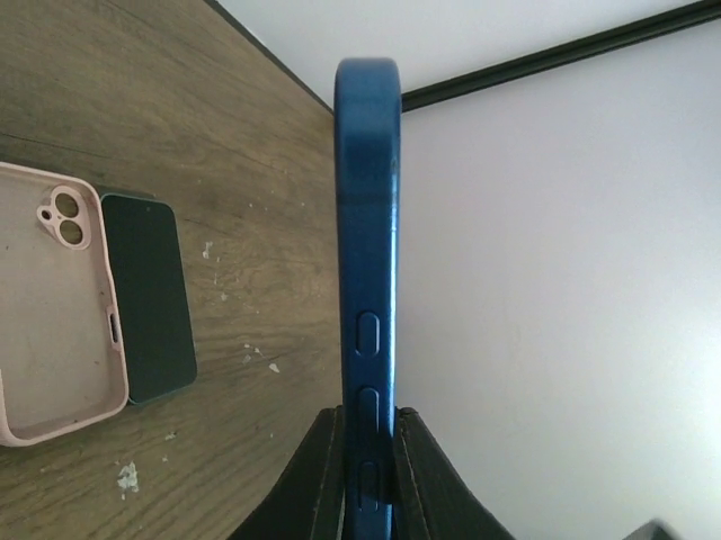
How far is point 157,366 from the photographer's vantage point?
1.043 feet

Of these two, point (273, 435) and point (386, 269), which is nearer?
point (386, 269)

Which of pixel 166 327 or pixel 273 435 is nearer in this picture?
pixel 166 327

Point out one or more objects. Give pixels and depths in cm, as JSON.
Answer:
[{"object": "pink phone case", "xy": [51, 326], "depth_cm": 25.3}, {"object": "dark green flat slab", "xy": [147, 298], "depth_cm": 32.0}]

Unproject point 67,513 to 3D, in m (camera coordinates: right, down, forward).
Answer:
(-0.168, 0.135, 0.246)

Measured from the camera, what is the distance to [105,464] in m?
0.27

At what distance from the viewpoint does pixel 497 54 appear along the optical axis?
2.634 ft

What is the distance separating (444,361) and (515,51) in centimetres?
60.2

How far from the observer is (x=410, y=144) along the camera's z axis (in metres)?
0.92

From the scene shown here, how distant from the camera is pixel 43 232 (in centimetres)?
26.0

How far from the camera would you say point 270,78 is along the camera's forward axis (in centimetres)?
61.1

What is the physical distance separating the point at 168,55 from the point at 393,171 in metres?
0.43

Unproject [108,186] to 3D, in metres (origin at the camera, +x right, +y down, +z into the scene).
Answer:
(-0.185, -0.063, 0.316)

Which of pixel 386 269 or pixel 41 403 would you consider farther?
pixel 41 403

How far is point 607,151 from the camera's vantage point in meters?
0.81

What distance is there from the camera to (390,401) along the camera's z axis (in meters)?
0.08

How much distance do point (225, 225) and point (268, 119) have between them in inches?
8.07

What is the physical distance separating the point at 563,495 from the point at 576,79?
2.573 feet
